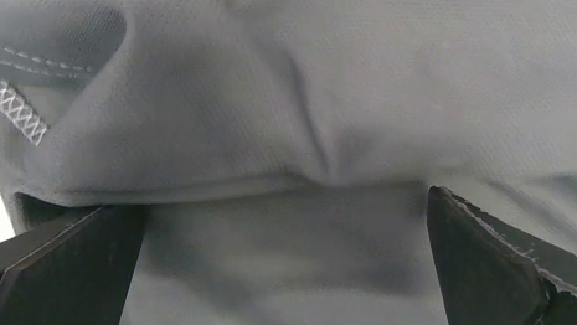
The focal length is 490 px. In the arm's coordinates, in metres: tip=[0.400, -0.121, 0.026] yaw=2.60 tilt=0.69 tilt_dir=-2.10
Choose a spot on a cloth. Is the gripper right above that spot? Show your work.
Cloth: pixel (267, 51)
Where the gripper would land: (285, 195)
Offset right in the picture ≈ -0.005 m
Offset up in the picture ≈ 0.044 m
Picture right, in the arm's axes = (cos(yaw), sin(yaw)) = (cos(2.60), sin(2.60)) = (-0.857, 0.516)
Picture up, in the arm's axes = (-sin(yaw), cos(yaw)) = (-0.516, -0.857)
Move = offset right * picture right + offset up * picture up = -0.005 * (-0.857, 0.516) + 0.044 * (-0.516, -0.857) = (-0.018, -0.040) m
Goal = tip + move = (0.400, -0.121) + (-0.018, -0.040) = (0.382, -0.161) m
Distance to move = sqrt((-0.018)^2 + (-0.040)^2) = 0.044 m
Lined up (within 0.02 m)? 0.044 >= 0.02, so no
